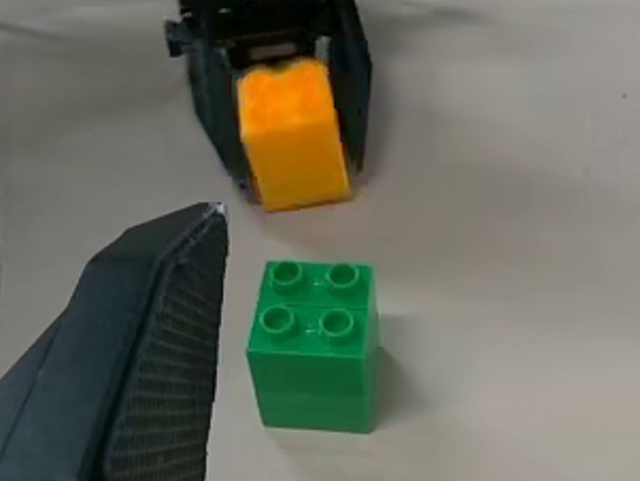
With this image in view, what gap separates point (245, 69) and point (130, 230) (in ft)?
0.847

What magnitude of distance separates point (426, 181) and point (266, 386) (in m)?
0.116

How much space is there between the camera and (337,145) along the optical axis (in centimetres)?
29.7

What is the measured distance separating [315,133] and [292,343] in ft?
0.297

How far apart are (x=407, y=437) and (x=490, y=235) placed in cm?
8.5

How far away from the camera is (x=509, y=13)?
38.9 centimetres

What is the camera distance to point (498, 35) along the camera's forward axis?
1.245 feet

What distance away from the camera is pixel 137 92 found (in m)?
0.372

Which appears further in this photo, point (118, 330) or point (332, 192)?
point (332, 192)

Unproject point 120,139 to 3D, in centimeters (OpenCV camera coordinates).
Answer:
(-8.3, -4.3, 35.0)

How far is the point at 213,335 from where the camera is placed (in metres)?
0.096

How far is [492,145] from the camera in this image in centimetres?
33.1

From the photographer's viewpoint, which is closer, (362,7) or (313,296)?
(313,296)

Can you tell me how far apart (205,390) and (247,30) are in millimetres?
258

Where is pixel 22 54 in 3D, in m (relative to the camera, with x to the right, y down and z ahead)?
(-0.141, -0.088, 0.394)

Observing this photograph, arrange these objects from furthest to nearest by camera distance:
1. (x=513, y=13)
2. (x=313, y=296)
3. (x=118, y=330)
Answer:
(x=513, y=13), (x=313, y=296), (x=118, y=330)

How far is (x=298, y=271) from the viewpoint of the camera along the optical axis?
241mm

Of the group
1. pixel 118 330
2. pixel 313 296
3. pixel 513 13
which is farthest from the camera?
pixel 513 13

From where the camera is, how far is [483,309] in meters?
0.275

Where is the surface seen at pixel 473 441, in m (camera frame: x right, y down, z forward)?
(0.044, 0.057, 0.245)

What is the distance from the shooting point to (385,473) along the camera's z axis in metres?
0.239

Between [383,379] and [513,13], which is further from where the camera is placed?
[513,13]
